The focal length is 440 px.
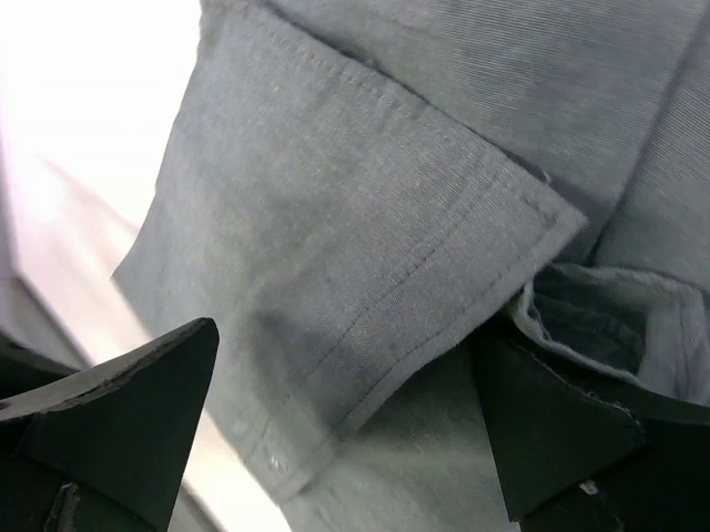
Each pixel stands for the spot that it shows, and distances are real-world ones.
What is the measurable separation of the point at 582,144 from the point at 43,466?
0.124 m

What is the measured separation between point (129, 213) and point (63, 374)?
0.120 m

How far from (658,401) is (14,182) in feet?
2.078

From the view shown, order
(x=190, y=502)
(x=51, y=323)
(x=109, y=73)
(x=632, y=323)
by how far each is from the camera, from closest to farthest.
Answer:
(x=632, y=323), (x=109, y=73), (x=190, y=502), (x=51, y=323)

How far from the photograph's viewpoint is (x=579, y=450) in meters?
0.076

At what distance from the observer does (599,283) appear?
0.104 metres

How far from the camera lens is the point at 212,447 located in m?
0.313

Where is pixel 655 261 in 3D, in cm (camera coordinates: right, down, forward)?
(6.9, -0.2, 10.1)

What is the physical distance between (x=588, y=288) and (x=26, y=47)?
47.7 centimetres

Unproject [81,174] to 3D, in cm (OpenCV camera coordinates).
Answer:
(-22.9, -7.9, 36.0)

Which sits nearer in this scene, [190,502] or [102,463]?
[102,463]

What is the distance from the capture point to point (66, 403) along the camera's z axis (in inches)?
3.05

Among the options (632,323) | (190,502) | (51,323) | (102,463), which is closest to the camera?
(102,463)

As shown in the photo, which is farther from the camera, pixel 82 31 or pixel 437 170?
pixel 82 31

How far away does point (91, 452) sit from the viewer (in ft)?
0.261

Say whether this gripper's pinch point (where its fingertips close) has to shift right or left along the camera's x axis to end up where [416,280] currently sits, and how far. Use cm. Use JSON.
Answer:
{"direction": "right", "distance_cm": 2.3}

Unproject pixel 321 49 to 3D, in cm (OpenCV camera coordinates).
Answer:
(-1.2, -7.2, 14.2)

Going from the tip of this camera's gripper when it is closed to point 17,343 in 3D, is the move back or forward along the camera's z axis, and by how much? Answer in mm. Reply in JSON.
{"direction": "forward", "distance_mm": 115}

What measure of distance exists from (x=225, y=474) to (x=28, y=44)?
1.280 ft

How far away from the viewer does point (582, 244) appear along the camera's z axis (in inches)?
4.24

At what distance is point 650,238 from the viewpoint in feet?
0.331

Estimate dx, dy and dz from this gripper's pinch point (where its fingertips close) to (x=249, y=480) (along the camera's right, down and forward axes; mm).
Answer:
(-66, 119, 136)

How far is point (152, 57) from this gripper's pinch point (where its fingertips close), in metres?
0.200

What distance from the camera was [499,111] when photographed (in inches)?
4.34

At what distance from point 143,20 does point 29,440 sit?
0.251 m

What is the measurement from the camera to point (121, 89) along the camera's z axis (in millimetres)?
276

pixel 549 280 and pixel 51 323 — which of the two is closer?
pixel 549 280
